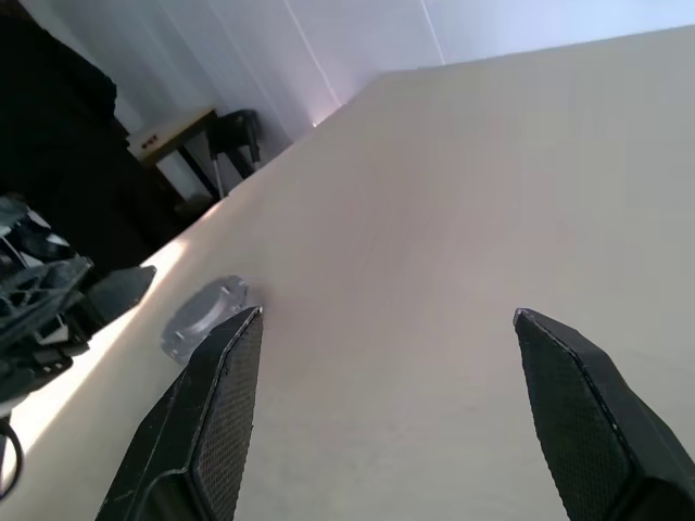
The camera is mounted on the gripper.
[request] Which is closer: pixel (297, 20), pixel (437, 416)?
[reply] pixel (437, 416)
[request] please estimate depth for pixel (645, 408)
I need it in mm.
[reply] 69 mm
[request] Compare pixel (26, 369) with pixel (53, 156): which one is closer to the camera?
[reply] pixel (26, 369)
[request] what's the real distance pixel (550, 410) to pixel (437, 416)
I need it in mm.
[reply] 161 mm
